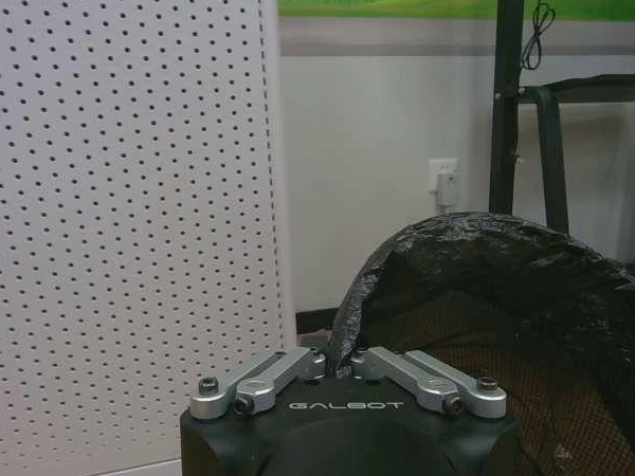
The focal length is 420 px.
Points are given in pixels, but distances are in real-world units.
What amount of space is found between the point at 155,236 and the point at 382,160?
0.717 m

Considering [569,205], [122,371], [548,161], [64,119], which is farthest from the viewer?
[569,205]

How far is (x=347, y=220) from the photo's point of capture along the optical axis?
3.483ft

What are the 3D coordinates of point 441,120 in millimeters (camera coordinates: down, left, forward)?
(-300, -317, 1071)

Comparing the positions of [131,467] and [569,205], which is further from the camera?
[569,205]

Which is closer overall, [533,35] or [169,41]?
[169,41]

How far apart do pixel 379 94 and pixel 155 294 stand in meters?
0.768

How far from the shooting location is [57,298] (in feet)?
1.437

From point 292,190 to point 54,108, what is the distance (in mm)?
634

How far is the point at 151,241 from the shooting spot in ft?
1.486

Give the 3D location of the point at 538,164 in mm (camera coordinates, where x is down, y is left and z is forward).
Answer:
(-204, -612, 1162)

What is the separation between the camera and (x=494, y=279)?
26.5 centimetres

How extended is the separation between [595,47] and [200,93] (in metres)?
1.178

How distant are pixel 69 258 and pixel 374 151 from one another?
76.9 centimetres

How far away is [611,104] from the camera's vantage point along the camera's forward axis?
1184 mm

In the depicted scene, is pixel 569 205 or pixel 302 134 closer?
pixel 302 134

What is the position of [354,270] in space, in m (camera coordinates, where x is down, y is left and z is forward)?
(0.086, -0.095, 1.089)

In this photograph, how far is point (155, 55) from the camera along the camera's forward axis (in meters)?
0.421

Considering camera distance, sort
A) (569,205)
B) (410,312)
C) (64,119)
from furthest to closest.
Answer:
(569,205), (64,119), (410,312)

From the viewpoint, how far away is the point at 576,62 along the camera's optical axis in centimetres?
113.4

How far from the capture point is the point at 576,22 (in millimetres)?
1111

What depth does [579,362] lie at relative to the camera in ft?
0.885

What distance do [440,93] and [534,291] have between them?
0.900 metres
